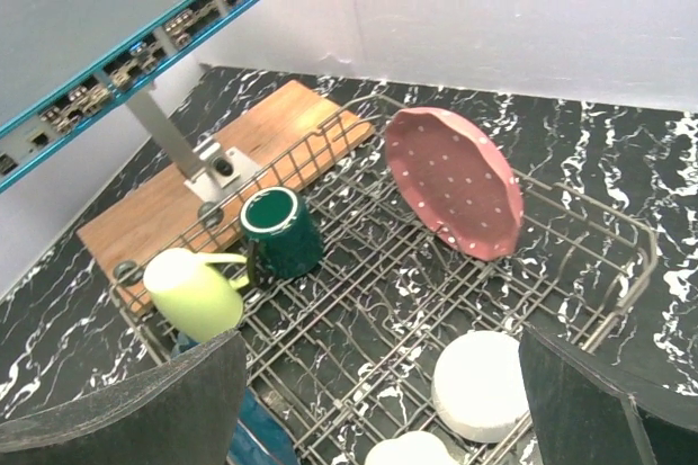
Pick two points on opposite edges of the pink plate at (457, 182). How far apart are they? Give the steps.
True size: about 18.8 cm
Opposite edges: (396, 114), (515, 246)
Size in the image = sqrt((515 - 396)^2 + (246 - 114)^2) = 178 px
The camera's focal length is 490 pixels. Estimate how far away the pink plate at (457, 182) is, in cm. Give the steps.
Depth = focal length * true size / size in the image = 490 * 18.8 / 178 = 51.8 cm
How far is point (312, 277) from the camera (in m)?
0.63
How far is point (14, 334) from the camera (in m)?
0.67
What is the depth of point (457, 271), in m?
0.59
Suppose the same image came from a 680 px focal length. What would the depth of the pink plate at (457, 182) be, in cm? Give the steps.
Depth = focal length * true size / size in the image = 680 * 18.8 / 178 = 71.8 cm
